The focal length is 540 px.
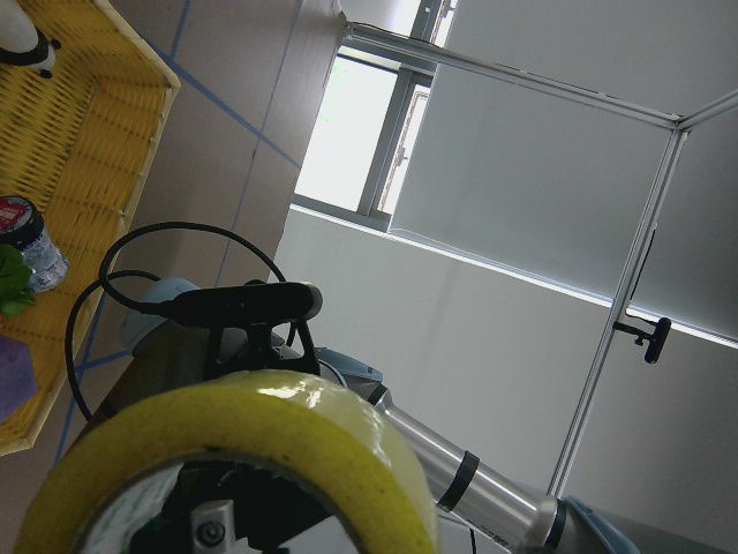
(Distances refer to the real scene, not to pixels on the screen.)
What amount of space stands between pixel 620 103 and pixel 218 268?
3.618 ft

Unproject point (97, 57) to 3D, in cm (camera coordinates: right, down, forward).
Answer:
(-25.2, -20.6, 49.5)

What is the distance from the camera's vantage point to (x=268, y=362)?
363 millimetres

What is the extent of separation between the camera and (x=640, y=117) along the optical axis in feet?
4.54

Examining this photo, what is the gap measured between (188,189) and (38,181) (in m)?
0.33

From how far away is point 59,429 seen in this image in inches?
26.65

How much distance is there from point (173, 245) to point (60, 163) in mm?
324

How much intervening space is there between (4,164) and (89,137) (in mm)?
91

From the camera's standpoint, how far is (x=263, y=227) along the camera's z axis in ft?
4.23

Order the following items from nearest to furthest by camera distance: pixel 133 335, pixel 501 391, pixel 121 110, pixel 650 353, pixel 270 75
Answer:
pixel 133 335, pixel 121 110, pixel 270 75, pixel 650 353, pixel 501 391

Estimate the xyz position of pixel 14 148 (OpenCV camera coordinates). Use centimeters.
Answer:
(-30.8, -11.4, 46.3)

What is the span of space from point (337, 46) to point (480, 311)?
112.5 cm

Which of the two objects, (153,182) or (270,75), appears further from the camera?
(270,75)

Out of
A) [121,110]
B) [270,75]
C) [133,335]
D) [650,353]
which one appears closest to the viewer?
[133,335]

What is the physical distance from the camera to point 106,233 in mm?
544

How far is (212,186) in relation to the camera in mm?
913

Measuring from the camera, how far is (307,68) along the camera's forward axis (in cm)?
121.9

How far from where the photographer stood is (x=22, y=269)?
0.45m

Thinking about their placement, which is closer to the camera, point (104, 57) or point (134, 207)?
point (104, 57)

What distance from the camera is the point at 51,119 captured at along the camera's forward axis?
49.1 cm

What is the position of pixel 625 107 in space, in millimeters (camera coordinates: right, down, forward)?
(668, -446, 1392)

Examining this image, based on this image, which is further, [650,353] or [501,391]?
[501,391]

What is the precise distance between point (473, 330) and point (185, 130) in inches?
61.24
